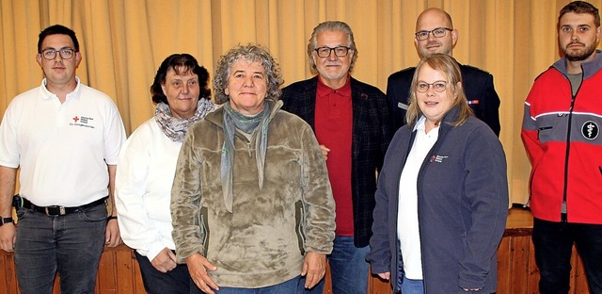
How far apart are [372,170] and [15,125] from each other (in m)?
1.78

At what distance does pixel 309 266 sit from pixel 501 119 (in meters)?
2.54

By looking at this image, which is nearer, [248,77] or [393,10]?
[248,77]

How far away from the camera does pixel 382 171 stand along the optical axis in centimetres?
225

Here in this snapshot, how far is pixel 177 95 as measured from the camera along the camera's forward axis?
7.80ft

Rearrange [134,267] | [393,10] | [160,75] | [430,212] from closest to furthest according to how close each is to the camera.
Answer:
[430,212], [160,75], [134,267], [393,10]

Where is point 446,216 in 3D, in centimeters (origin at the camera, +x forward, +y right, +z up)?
(193, 52, -25)

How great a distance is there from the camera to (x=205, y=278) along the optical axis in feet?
6.61

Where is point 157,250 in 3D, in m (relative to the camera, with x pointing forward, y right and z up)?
(2.29, -0.61, -0.44)

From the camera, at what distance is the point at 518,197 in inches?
160

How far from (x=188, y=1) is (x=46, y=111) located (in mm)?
1324

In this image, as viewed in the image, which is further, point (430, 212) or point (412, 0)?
point (412, 0)

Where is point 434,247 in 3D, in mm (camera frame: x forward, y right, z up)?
(1938, 477, -359)

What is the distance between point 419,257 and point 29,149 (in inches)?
76.3

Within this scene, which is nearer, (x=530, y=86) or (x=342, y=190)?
(x=342, y=190)

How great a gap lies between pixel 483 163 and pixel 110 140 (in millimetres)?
1850

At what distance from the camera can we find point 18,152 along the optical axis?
8.98 ft

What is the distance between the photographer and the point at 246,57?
2096 millimetres

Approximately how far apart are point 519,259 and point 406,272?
164 cm

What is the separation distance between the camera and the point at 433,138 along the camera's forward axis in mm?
2035

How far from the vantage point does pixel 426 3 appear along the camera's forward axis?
155 inches

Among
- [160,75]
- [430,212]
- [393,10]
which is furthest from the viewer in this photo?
[393,10]

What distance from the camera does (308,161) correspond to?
2062mm
